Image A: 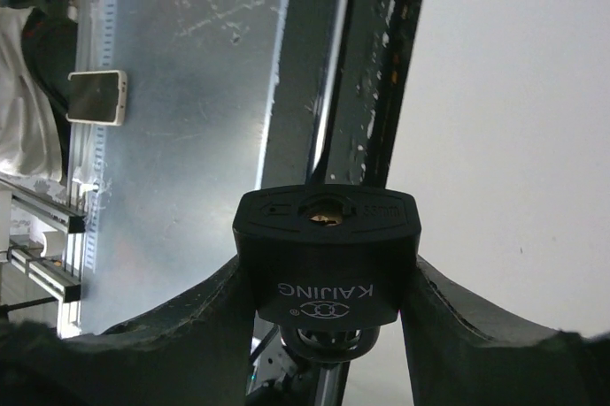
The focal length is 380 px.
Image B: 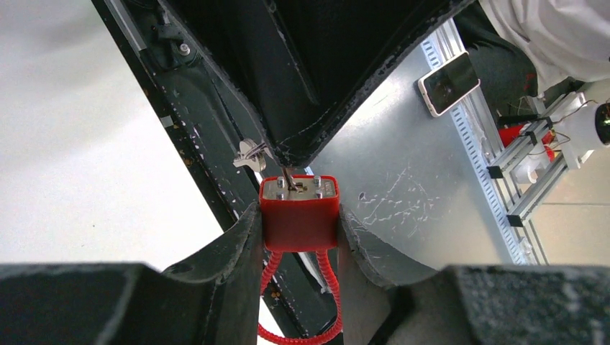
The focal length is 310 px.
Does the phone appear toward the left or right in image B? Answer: right
